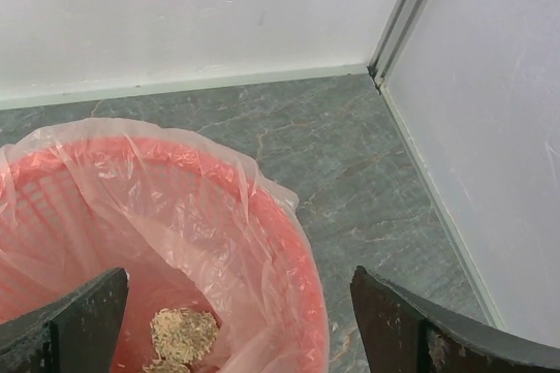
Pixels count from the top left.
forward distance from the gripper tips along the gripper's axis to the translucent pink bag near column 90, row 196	125 millimeters.
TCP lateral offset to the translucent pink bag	Left by 107 millimeters.
